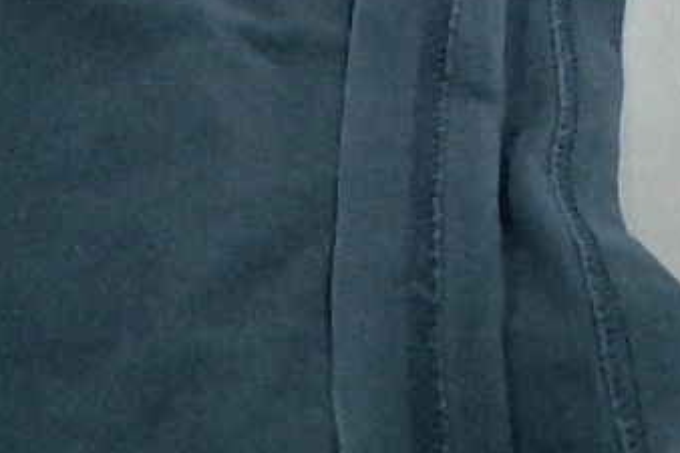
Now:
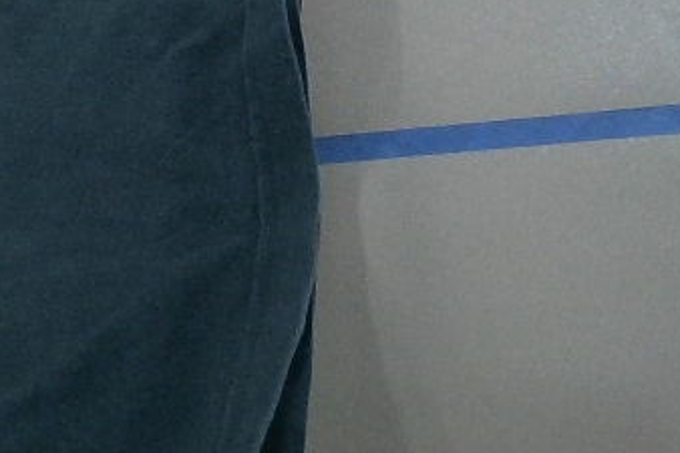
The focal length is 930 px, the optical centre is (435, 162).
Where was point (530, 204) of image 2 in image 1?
out of view
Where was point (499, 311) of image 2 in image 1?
out of view
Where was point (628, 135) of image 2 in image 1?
out of view
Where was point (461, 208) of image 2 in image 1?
out of view
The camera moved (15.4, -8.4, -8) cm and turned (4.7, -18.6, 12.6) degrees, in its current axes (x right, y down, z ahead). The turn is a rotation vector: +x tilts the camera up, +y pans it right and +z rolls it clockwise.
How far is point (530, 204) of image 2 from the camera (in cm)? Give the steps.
Same point in image 1: out of view, so can't triangulate
Estimated depth ~ 29.3 cm
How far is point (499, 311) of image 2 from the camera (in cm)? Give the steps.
Same point in image 1: out of view, so can't triangulate
Estimated depth ~ 28.3 cm
